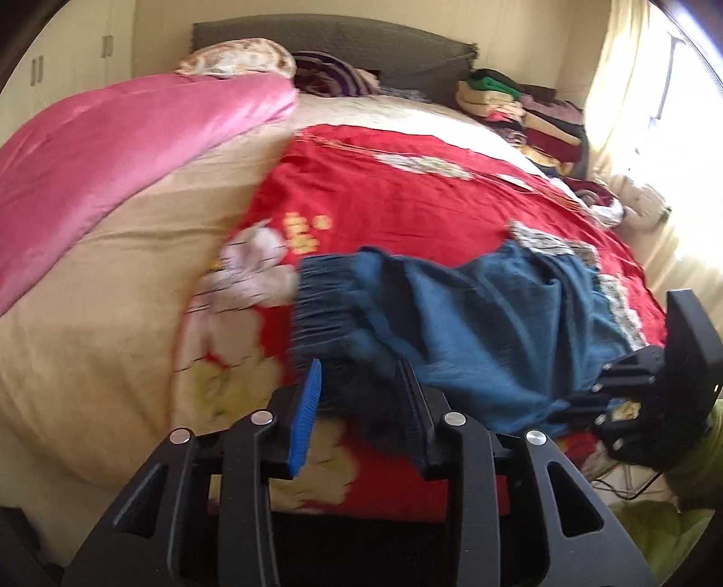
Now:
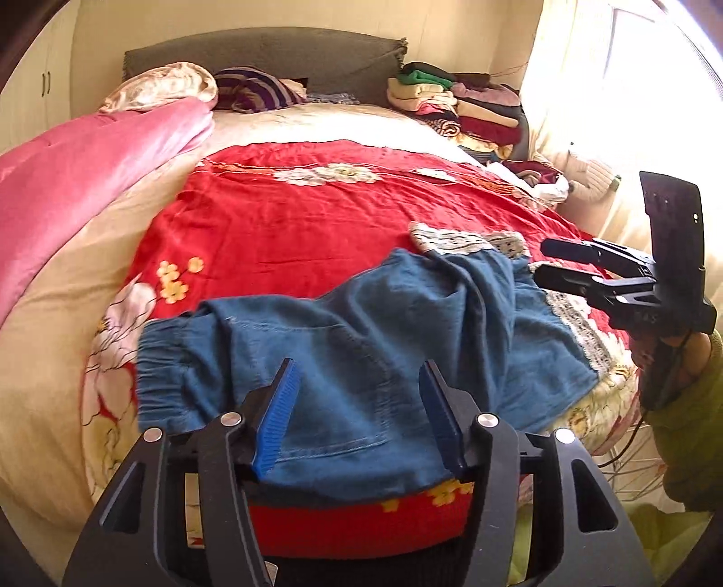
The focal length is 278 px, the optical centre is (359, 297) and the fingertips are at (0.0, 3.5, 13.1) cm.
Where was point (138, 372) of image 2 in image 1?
[299, 299]
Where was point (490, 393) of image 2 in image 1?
[579, 371]
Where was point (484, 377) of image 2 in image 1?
[572, 359]
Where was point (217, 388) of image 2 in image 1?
[389, 312]
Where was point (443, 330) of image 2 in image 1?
[546, 313]
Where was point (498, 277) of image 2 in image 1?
[579, 280]
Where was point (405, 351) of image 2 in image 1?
[523, 322]
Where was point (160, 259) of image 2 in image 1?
[287, 210]
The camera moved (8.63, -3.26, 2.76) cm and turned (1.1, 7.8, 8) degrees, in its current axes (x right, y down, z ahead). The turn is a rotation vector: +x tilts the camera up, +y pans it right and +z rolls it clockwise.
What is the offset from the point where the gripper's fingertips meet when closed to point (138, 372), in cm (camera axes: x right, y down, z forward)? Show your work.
Same point in image 1: (299, 299)
Lens distortion: too large to triangulate
Depth ≈ 12.8 cm
Right of the camera ≈ -13.8 cm
Down from the camera ≈ 4.7 cm
From the fingertips = (right, down, depth) - fingertips = (-13.8, 4.7, 12.8) - (0.0, 3.5, 13.1) = (-13.8, 1.2, -0.3) cm
Would closing now pinch that exact spot? no
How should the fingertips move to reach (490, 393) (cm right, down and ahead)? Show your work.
Same point in image 1: (579, 371)
Lens distortion: significant, but it mostly cancels in the depth
Without the rotation = (579, 371) rotated by (-1.1, -7.8, -8) degrees = (531, 343)
Shift in y = 343 - 393 = -50 px
Pixels from centre = 343 - 297 = 46 px
Depth = (focal length · move down - pixels from centre · move ahead) / shift = (278 · (-3.26) - 46 · 2.76) / (-50) = (-906.28 - 126.96) / (-50) = -1033.24 / (-50) = 20.7 cm
Right of the camera ≈ 11.2 cm
Down from the camera ≈ 8.1 cm
From the fingertips = (right, down, depth) - fingertips = (11.2, 8.1, 20.7) - (0.0, 3.5, 13.1) = (11.2, 4.6, 7.6) cm
Would closing now pinch that exact spot? no
